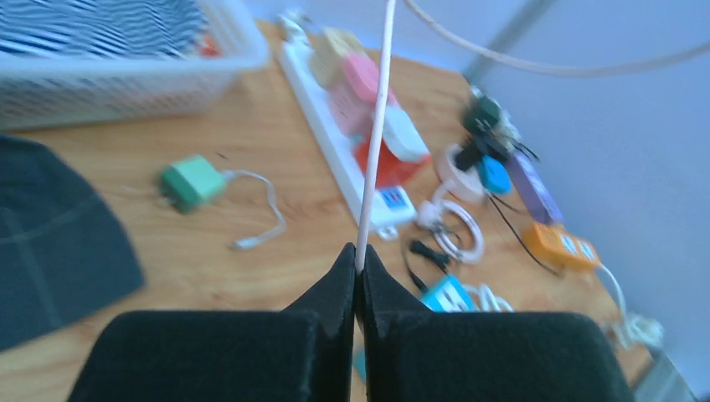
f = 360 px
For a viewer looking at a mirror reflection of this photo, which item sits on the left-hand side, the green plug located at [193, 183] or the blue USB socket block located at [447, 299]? The blue USB socket block.
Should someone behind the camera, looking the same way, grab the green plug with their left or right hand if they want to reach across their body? Right.
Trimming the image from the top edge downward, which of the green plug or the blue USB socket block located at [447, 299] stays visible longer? The blue USB socket block.
